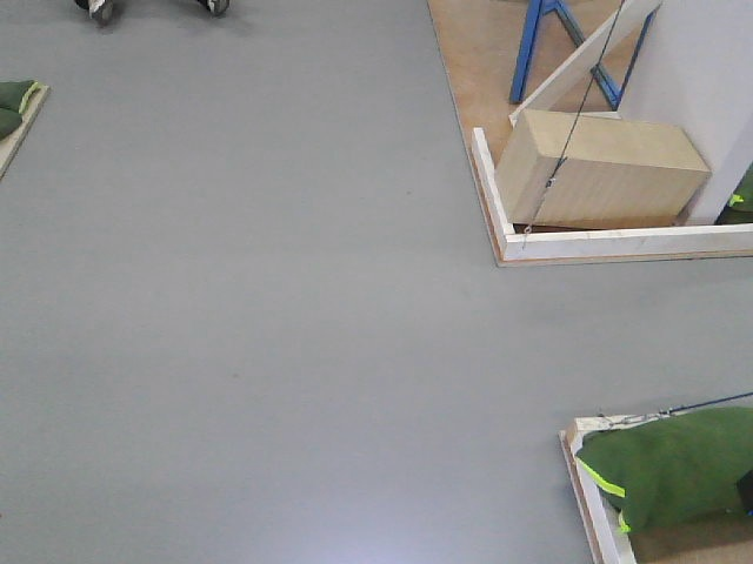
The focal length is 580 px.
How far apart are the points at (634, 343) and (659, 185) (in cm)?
44.5
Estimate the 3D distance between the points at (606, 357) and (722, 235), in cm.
51.8
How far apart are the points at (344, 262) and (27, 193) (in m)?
1.135
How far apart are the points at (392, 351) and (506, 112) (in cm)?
111.1
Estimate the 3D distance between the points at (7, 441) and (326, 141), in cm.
134.6
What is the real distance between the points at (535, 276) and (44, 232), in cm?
152.9
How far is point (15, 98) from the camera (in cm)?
216.6
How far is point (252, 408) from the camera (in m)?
1.413
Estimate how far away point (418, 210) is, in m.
1.839
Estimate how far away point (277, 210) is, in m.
1.860
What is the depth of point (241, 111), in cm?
220.5
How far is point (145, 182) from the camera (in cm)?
196.0
